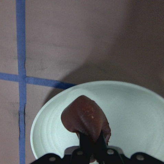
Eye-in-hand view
camera range to the point at x=53, y=36 (inches)	6.9
camera depth of the point at x=53, y=91 (inches)	8.1
z offset the point at x=38, y=60 from the point at x=97, y=11 (inches)	1.1
